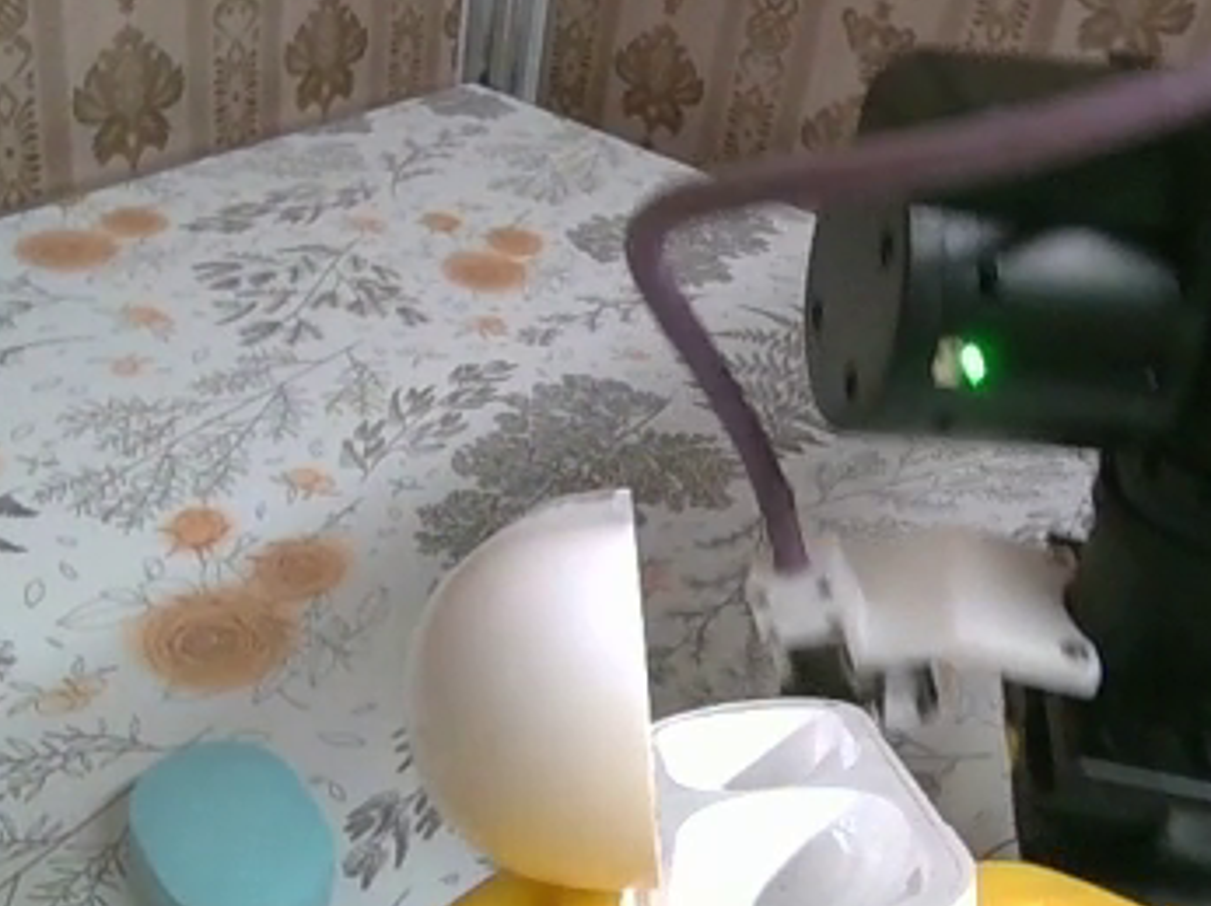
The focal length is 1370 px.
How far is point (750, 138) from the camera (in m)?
0.89
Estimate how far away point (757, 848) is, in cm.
8.4
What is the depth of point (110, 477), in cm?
46.8
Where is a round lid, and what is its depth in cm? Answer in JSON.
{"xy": [530, 662], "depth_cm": 7.2}
